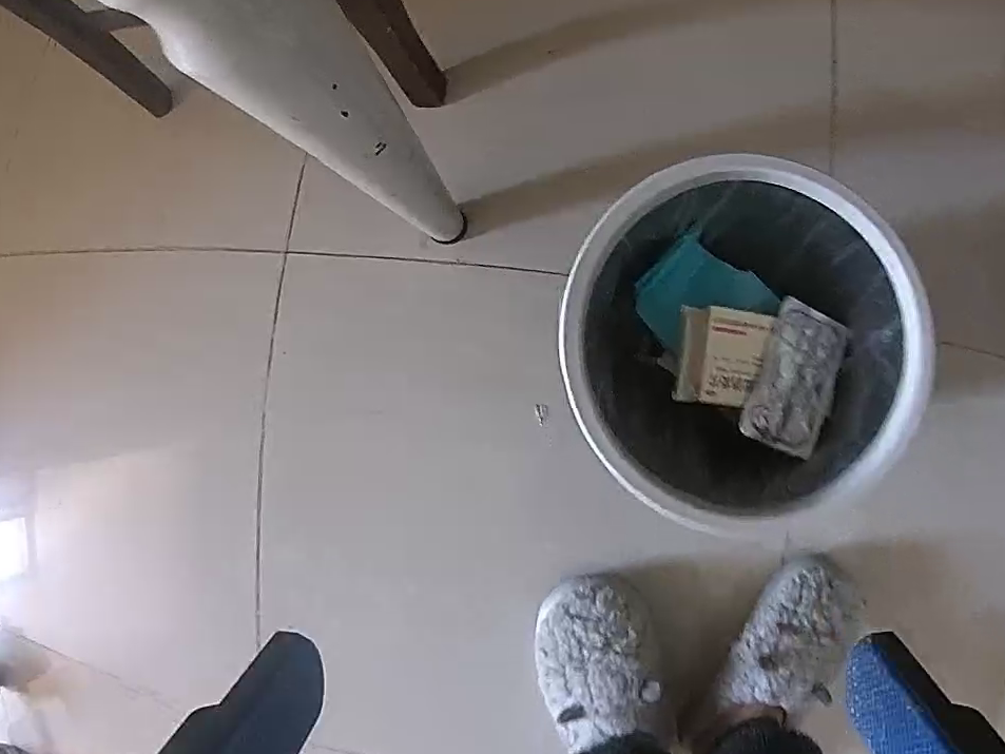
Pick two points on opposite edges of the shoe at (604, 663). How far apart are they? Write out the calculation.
Actual span ≈ 12.5 cm
Edge pixels: (538, 678), (658, 651)
Span in the image = √((658 − 538)² + (678 − 651)²) = 123 px
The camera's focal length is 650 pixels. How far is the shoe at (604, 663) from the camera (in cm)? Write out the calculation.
Depth = focal length × actual span ÷ span in the image = 650 × 12.5 ÷ 123 = 66.1 cm
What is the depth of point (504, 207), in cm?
65.0
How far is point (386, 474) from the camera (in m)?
0.679
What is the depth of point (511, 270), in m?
0.656
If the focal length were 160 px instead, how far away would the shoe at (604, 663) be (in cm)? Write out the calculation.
Depth = focal length × actual span ÷ span in the image = 160 × 12.5 ÷ 123 = 16.3 cm
